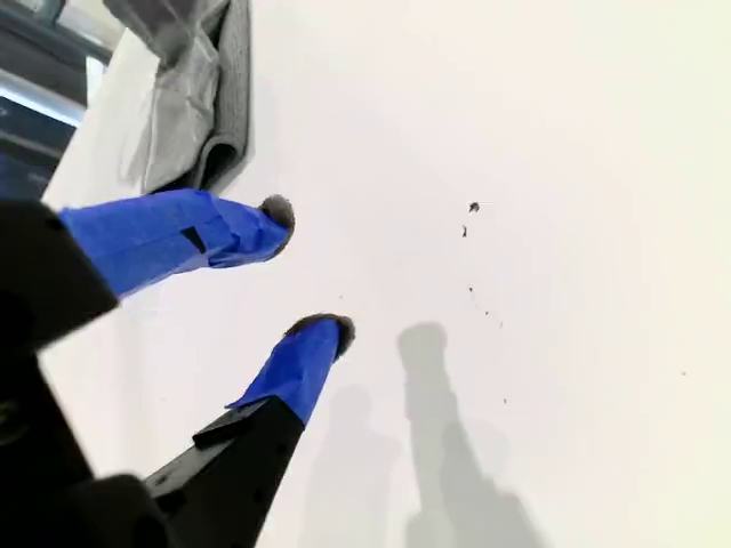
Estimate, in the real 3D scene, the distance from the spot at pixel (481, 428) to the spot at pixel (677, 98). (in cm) 10.0 centimeters
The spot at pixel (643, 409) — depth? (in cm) 11.7 centimeters
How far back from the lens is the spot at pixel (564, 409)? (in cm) 12.9 centimeters
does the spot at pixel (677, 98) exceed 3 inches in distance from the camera yes
